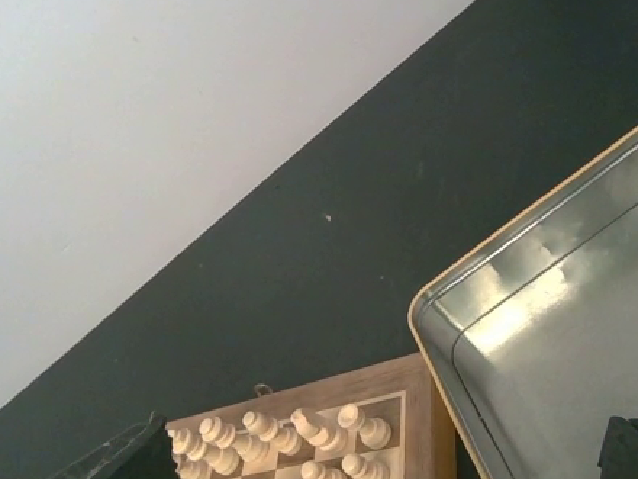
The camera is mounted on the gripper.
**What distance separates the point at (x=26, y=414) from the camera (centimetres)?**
70.6 cm

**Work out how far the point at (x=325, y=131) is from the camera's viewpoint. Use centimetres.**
63.5 cm

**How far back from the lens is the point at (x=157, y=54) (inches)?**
23.0 in

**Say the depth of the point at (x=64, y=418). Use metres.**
0.636 m

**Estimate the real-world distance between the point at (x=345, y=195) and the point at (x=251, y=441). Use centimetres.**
24.8 cm

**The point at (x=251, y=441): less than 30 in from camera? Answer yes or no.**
yes

